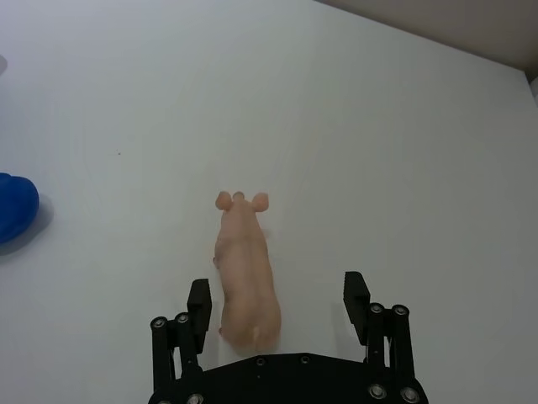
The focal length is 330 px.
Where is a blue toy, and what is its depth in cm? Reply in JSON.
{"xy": [19, 197], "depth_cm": 18.6}
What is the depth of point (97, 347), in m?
0.177
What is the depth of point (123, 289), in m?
0.194
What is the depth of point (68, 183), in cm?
21.9
